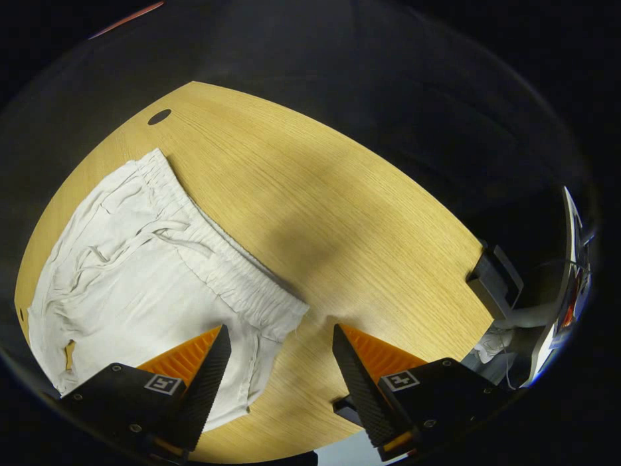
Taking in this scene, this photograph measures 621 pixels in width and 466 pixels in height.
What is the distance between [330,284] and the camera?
176mm

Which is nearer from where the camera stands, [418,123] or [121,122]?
[121,122]

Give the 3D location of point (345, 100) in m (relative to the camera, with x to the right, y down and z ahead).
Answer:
(0.130, -0.475, 0.548)

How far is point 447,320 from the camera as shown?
0.542ft

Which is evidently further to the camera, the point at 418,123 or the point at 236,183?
the point at 418,123

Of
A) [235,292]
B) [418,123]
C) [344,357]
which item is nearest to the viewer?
[344,357]

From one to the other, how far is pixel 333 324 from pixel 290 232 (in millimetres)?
99

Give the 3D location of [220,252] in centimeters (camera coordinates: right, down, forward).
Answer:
(-7.6, 1.8, 16.8)

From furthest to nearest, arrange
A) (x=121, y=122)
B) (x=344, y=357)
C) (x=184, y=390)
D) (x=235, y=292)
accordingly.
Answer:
(x=121, y=122), (x=235, y=292), (x=344, y=357), (x=184, y=390)

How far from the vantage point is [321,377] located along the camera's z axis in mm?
142

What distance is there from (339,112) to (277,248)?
2.070ft

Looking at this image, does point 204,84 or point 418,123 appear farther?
point 418,123

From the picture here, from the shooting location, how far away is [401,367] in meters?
0.081

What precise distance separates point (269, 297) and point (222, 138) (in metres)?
0.237

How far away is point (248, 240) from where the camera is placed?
7.40 inches

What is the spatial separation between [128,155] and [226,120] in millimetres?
189

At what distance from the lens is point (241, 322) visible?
0.142 meters

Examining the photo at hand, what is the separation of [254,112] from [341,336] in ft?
1.100

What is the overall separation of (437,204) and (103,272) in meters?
0.391

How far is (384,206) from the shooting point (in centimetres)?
20.9

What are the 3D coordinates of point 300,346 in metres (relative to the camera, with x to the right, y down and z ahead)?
(-0.005, 0.105, 0.153)

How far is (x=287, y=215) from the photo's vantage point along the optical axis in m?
0.200

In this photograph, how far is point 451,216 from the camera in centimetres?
20.9
